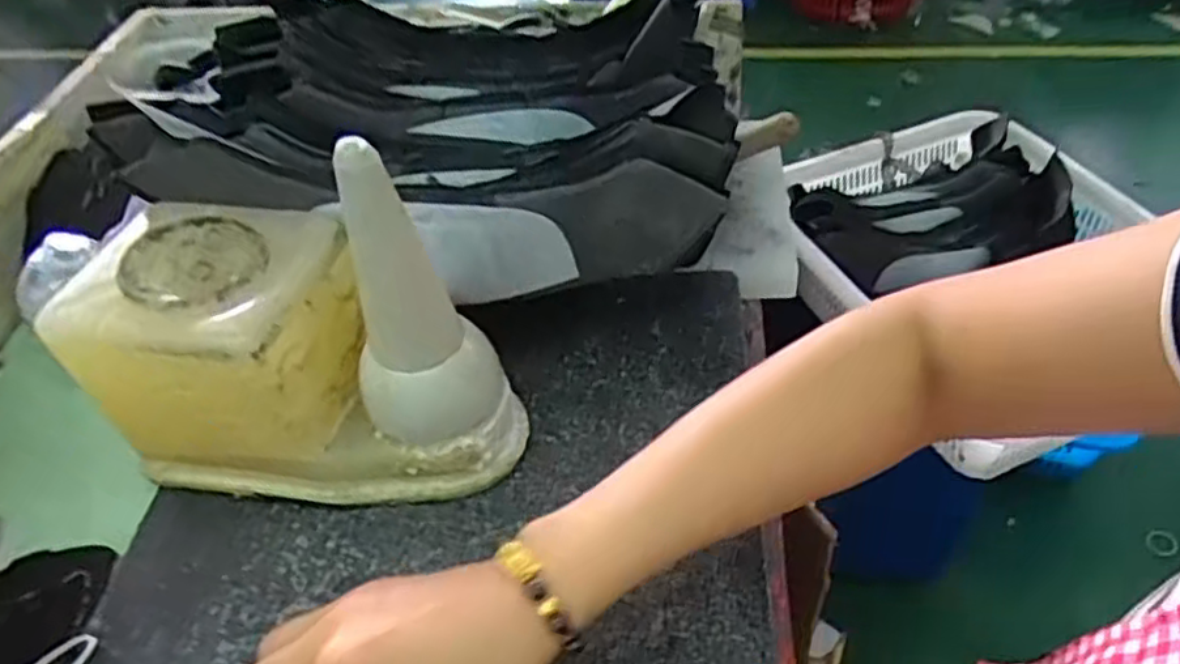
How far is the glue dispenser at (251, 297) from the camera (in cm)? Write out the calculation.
Edges: (35, 319), (525, 448)
Real size ≈ 26.2 cm
Apparent size = √((525 - 35)² + (448 - 319)²) = 507 px
Focal length ≈ 840 px
Depth = focal length · real size / apparent size = 840 · 26.2 / 507 = 43.4 cm
